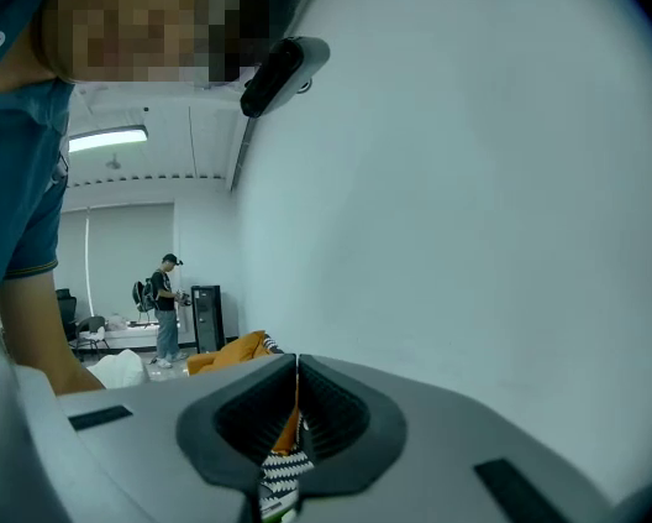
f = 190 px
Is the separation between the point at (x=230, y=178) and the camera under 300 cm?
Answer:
Yes.
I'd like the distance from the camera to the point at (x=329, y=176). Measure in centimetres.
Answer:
The depth is 60.8 cm.
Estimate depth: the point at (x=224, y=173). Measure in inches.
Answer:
98.5 in, roughly.
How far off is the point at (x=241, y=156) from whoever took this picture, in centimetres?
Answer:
Roughly 203.2 cm.
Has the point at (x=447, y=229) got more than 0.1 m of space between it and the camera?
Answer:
Yes.
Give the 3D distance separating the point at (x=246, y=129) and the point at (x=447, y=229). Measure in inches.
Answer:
Around 81.7 in.
